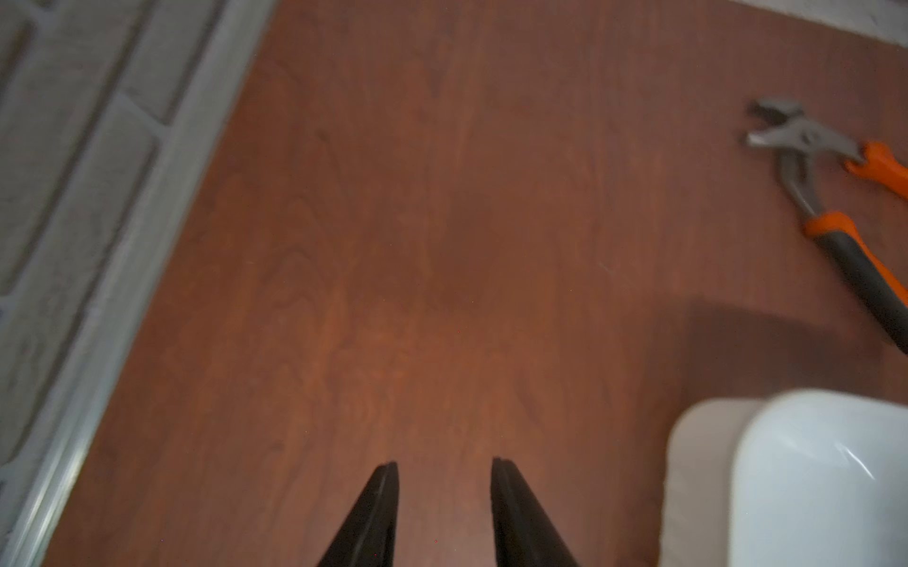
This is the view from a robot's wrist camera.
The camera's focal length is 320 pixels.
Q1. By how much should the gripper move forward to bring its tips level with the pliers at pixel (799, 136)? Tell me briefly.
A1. Estimated 211 mm.

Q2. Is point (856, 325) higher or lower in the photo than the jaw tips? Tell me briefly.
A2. Point (856, 325) is higher in the photo.

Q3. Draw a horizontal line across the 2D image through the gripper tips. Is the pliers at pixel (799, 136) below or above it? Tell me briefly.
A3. The pliers at pixel (799, 136) appears above the gripper tips in the 2D image.

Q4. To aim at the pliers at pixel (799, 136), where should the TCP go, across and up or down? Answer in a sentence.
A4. Move the gripper 277 mm right and 74 mm up.

